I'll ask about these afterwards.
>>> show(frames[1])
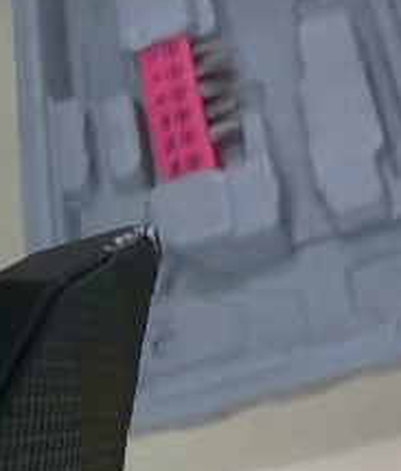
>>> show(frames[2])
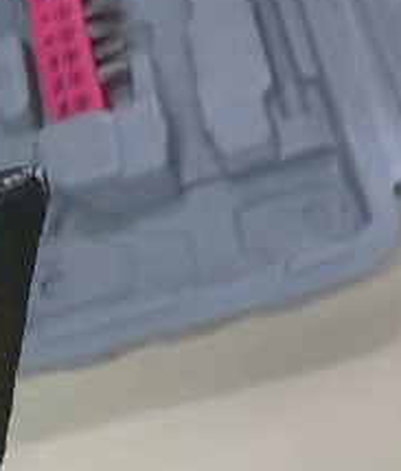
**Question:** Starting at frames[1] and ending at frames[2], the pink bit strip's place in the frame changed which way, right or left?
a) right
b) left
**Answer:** b

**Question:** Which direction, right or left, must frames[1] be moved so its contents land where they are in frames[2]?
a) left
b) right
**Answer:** a

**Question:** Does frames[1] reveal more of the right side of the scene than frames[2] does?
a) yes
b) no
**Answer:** b

